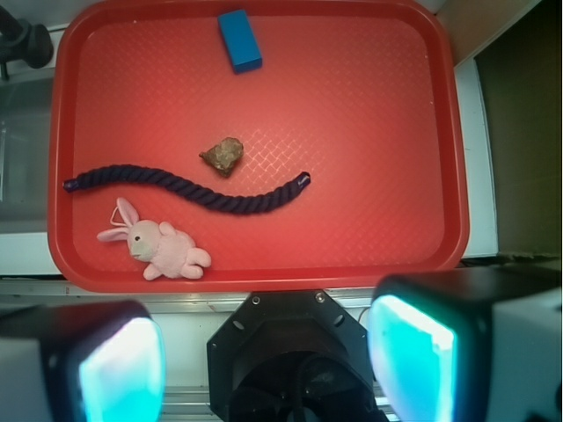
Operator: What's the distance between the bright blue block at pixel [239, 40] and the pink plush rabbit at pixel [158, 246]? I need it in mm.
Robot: 225
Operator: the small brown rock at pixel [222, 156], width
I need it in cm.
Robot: 3.6
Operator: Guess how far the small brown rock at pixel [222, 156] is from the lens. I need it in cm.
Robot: 27.2
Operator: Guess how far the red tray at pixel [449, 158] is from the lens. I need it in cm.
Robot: 29.0
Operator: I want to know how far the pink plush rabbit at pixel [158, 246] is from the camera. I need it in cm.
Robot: 26.5
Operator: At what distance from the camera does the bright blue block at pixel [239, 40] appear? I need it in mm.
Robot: 294
